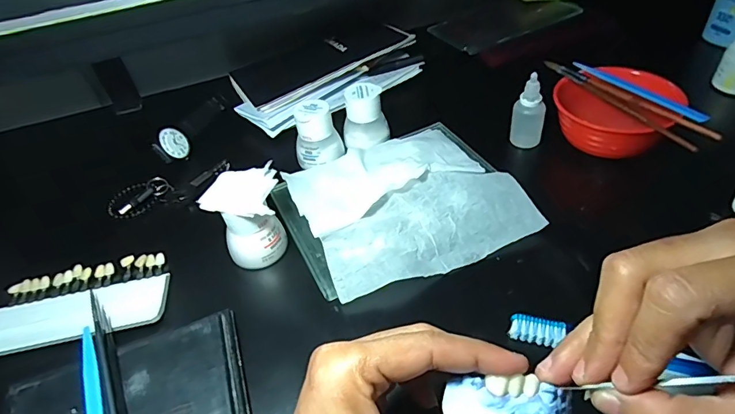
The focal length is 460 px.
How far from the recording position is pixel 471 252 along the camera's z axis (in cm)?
37.6

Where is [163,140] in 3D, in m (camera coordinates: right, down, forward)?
(-0.219, -0.071, 0.489)

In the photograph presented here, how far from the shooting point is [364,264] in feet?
1.19

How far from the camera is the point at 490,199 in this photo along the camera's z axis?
0.39 m

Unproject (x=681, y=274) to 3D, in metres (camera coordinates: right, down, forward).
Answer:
(0.115, 0.025, 0.167)

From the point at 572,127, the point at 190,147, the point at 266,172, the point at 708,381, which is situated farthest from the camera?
the point at 190,147

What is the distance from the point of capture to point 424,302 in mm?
351

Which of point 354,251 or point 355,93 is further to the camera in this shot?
point 355,93

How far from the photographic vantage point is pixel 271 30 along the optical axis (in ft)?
2.05

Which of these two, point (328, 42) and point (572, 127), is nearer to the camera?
point (572, 127)

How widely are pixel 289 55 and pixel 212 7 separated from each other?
0.11m

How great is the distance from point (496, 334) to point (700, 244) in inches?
6.41

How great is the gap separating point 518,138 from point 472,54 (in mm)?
184

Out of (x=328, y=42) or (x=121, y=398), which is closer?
(x=121, y=398)

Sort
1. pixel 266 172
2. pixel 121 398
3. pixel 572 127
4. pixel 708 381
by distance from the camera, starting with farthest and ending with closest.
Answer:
pixel 572 127, pixel 266 172, pixel 121 398, pixel 708 381

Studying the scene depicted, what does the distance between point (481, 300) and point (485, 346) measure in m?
0.14

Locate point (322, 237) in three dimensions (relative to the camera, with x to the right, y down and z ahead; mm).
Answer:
(-37, 25, 382)

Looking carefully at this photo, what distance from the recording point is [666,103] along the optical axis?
402mm

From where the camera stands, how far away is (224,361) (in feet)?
1.02

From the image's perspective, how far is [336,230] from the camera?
38.1cm

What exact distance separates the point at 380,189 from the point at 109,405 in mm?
254

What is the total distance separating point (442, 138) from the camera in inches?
18.60

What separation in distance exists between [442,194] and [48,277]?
0.35 m
